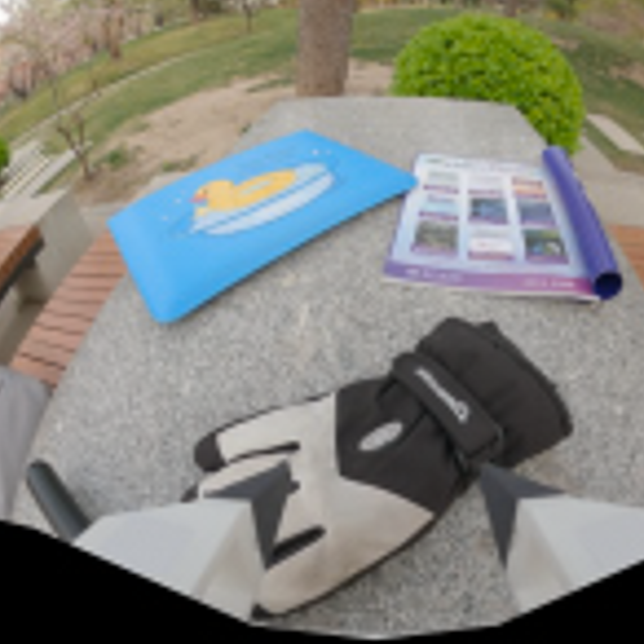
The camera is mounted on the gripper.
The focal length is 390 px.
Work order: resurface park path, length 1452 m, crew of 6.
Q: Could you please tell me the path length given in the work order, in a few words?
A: 1452 m
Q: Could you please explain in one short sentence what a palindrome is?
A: A palindrome is a word or phrase that reads the same forwards and backwards, such as "level".
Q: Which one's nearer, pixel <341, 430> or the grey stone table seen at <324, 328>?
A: pixel <341, 430>
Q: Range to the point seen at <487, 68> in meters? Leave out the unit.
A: 1.222
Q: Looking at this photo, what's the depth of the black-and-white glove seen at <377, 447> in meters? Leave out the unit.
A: 0.192
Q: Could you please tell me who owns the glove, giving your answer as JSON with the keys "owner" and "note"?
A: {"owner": null, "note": "The photo doesn't show who owns the glove, so I can't tell."}
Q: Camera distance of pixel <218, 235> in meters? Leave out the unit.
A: 0.379
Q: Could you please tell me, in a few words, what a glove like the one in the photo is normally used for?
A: Keeping a hand warm and protected.
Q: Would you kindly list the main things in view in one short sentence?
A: I can see a glove, a blue item with a duck picture, a partly rolled booklet or poster, a stone table, benches, a bush and a tree trunk.
